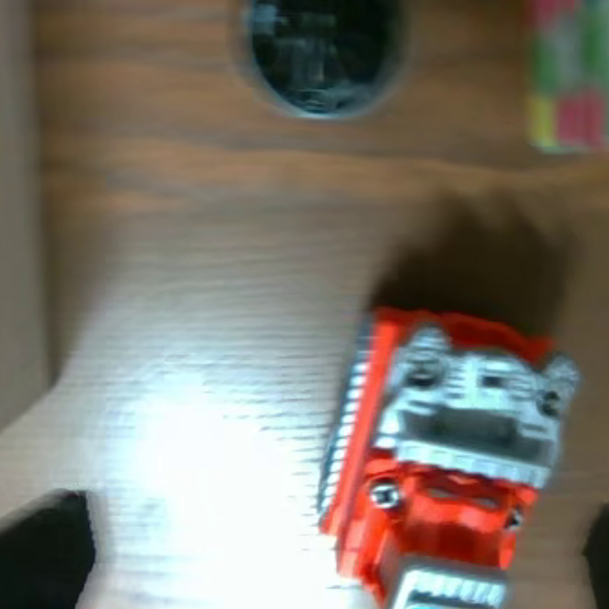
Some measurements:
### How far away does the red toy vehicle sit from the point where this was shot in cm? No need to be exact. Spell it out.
Seventeen centimetres.

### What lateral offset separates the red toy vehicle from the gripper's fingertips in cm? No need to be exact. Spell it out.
Right: three centimetres.

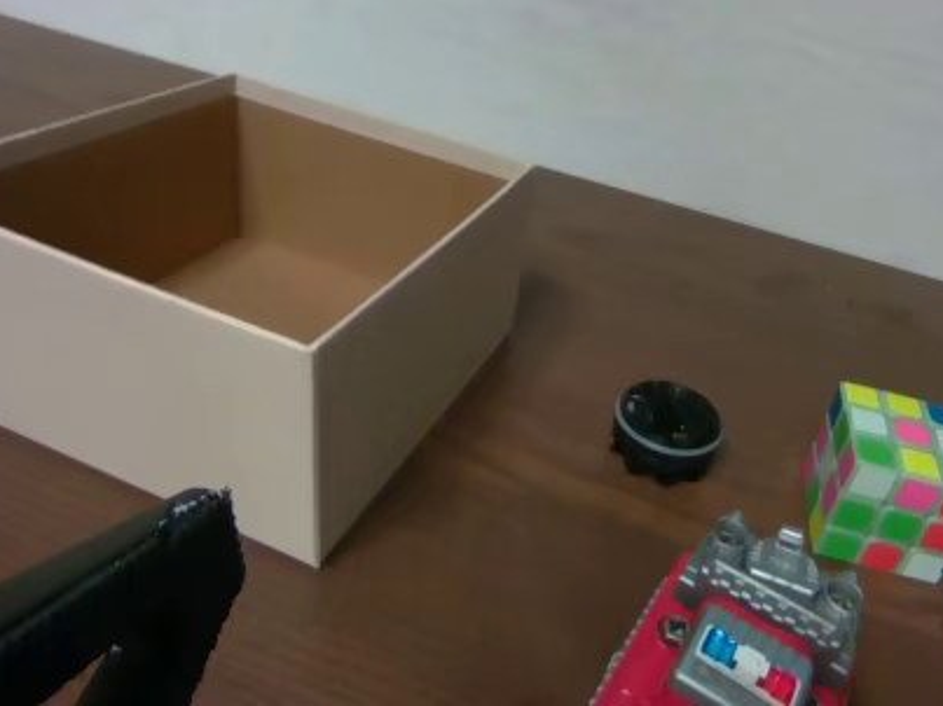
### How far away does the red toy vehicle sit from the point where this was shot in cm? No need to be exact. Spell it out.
Twenty-one centimetres.

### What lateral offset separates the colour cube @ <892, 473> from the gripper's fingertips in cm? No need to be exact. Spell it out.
Right: twelve centimetres.

